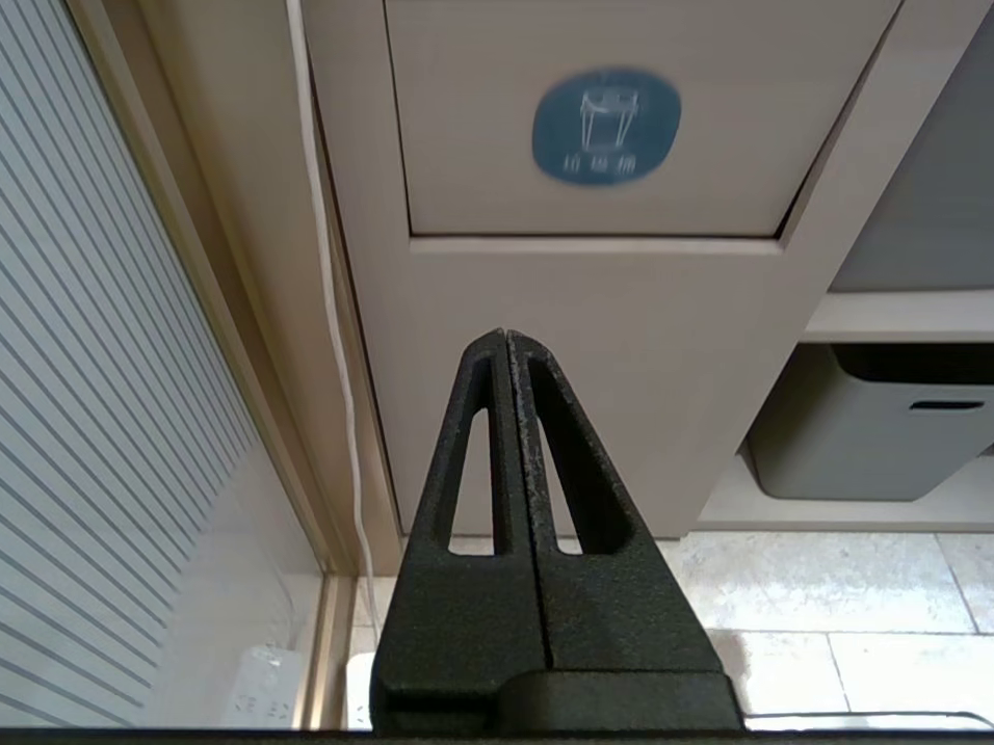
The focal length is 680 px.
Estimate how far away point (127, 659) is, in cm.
38.8
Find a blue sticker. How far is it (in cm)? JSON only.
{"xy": [606, 114], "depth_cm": 46.2}
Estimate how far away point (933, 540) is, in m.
0.980
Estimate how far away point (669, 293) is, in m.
0.588
